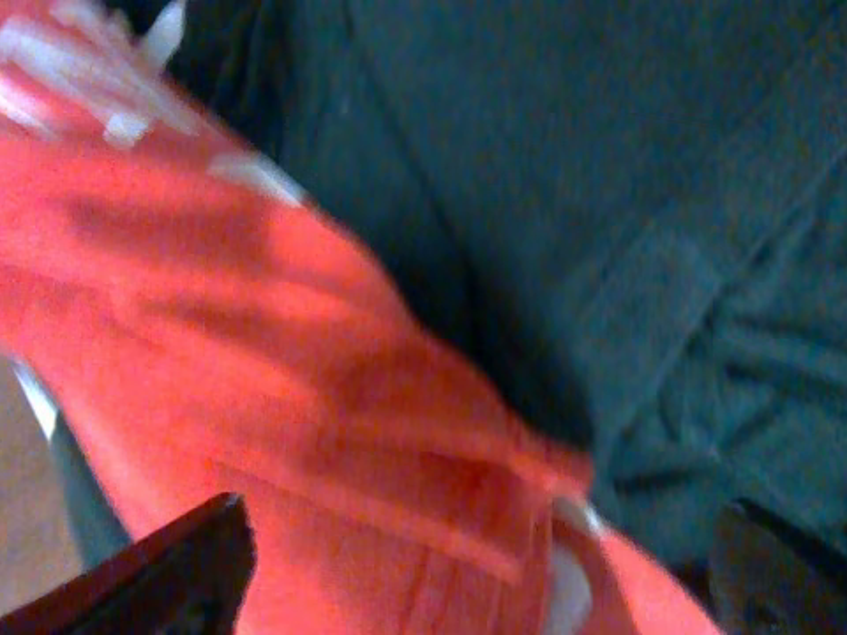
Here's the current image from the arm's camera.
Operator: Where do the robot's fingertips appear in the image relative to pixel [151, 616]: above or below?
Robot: Above.
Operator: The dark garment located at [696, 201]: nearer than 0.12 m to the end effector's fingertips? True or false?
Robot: True.
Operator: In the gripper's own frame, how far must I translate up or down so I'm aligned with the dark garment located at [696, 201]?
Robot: Up by 0.038 m.
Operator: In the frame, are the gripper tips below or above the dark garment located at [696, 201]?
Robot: Below.
